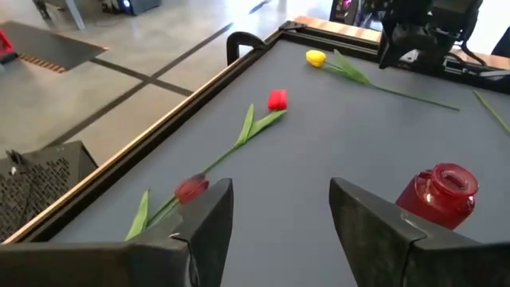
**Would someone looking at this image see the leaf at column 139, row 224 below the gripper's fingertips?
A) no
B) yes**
B

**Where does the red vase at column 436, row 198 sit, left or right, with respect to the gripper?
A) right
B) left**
A

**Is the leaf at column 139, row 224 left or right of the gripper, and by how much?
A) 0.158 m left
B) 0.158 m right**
A

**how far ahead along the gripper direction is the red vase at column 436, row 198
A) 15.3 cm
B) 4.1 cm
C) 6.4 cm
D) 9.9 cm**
D

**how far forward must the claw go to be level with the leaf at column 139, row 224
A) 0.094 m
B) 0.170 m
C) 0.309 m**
B

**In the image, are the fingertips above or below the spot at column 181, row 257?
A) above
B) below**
A

